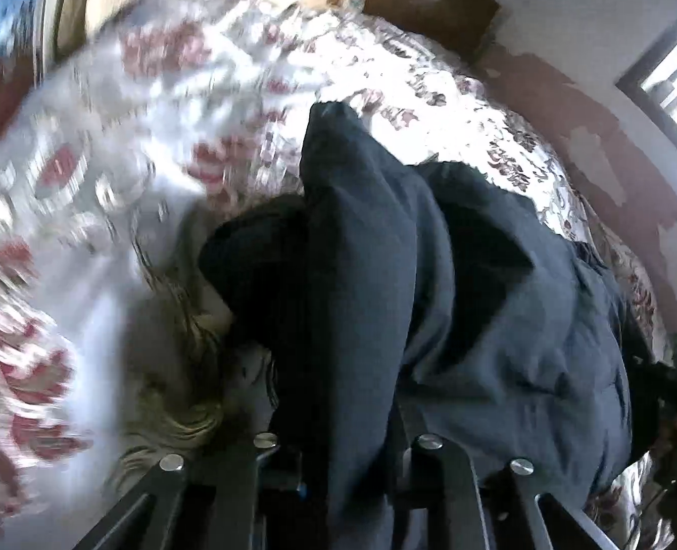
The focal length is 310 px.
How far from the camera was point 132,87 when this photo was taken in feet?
0.861

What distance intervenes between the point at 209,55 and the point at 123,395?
45.9 centimetres

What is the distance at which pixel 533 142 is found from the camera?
81.5cm

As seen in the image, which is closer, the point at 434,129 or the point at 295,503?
the point at 295,503

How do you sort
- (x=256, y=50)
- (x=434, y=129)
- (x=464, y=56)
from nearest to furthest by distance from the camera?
(x=256, y=50) → (x=434, y=129) → (x=464, y=56)

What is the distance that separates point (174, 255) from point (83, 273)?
7.1 centimetres

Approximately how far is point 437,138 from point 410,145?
12.8 cm

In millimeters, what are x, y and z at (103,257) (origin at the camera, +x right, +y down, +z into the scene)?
(-162, -16, 169)

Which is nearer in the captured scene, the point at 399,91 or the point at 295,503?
the point at 295,503

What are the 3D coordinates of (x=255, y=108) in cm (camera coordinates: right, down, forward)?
(-10.2, -20.5, 33.1)

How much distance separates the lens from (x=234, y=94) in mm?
336

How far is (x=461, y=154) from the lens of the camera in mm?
555

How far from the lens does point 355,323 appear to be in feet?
0.319

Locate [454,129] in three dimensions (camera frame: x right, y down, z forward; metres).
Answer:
(0.259, -0.336, 0.616)

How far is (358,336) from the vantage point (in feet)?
0.315

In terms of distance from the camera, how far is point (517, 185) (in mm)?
613

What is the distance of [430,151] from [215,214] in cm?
37.9

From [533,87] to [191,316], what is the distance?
5.213ft

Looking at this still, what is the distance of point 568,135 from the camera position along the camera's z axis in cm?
89.6

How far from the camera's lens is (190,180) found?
24.6 centimetres

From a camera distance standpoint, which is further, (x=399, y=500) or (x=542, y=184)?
(x=542, y=184)

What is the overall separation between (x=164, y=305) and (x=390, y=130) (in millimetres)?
402

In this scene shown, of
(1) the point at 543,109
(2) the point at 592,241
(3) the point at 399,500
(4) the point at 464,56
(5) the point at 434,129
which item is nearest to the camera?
(3) the point at 399,500
